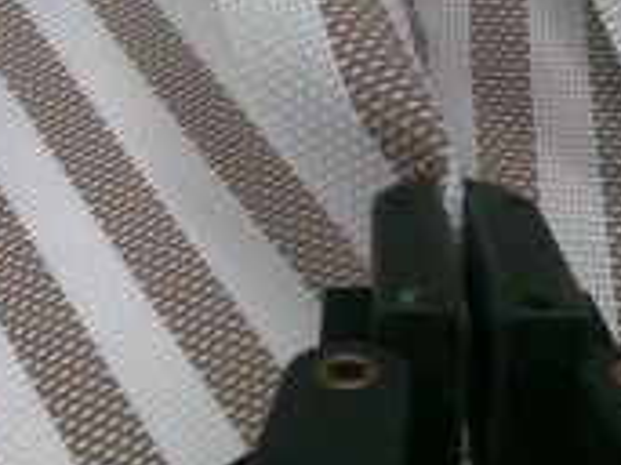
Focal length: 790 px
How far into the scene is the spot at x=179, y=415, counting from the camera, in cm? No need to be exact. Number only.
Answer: 13
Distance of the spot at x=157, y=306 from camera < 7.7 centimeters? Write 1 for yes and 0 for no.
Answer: 0
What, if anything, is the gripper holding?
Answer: The gripper is pinching a fold of brown and white striped woven fabric.
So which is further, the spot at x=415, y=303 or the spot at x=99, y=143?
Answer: spot at x=99, y=143
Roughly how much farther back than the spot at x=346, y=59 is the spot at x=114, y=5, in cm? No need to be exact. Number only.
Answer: 5
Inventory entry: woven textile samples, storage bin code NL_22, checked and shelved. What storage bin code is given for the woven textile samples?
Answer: NL_22
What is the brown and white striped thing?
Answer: A piece of woven fabric
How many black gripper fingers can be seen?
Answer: Two
